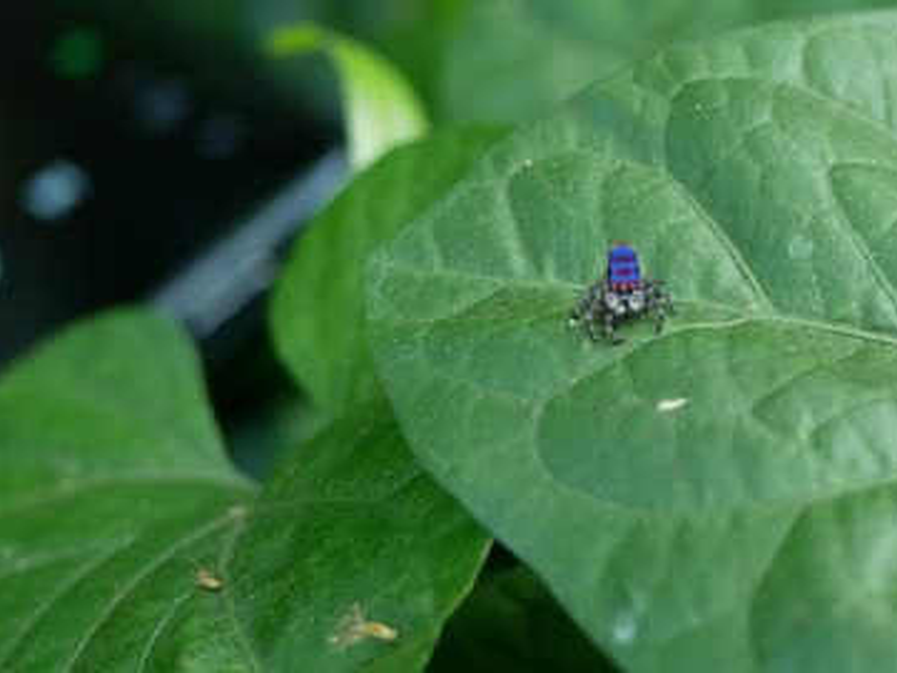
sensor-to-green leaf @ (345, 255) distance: 16.0 cm
